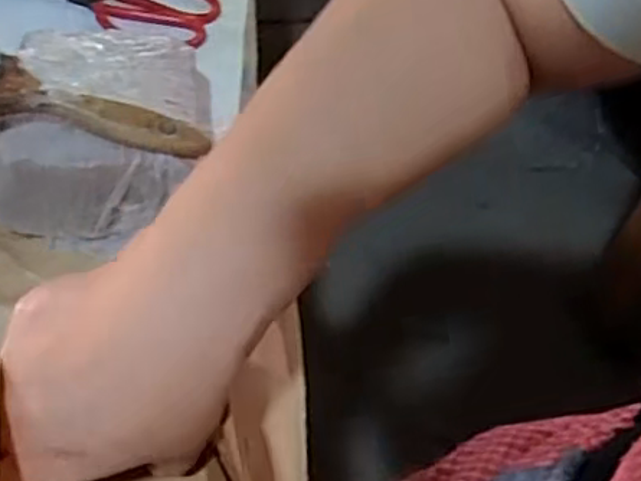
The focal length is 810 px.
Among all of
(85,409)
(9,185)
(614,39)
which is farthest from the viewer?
(9,185)

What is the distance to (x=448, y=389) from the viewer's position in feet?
4.366

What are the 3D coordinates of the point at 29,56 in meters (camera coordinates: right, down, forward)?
(-0.182, -0.115, 0.482)

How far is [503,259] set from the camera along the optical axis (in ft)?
4.497

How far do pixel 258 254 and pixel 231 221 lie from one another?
0.016 metres

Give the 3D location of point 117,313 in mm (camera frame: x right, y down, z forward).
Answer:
(-73, 26, 286)

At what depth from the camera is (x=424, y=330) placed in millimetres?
1331

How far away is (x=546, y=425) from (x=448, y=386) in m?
0.854

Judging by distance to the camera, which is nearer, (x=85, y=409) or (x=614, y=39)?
(x=85, y=409)

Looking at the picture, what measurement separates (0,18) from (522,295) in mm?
979

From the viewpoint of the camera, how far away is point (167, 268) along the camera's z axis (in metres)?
0.293

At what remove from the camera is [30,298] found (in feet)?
0.982

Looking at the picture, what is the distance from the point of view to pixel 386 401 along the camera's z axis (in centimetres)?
130.2

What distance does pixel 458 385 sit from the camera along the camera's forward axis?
1.334 meters

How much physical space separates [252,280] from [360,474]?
102.2cm

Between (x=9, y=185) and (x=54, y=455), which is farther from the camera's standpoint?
(x=9, y=185)

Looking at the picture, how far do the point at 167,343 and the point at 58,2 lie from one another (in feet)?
1.465

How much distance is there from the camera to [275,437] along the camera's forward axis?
15.66 inches

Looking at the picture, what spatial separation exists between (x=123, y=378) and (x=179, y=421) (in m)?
0.025

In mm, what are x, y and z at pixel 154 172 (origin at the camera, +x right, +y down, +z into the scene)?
(-89, -36, 427)

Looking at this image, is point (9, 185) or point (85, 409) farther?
point (9, 185)

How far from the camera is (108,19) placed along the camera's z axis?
62.1cm

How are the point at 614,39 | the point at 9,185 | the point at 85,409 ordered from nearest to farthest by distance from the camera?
the point at 85,409 → the point at 614,39 → the point at 9,185
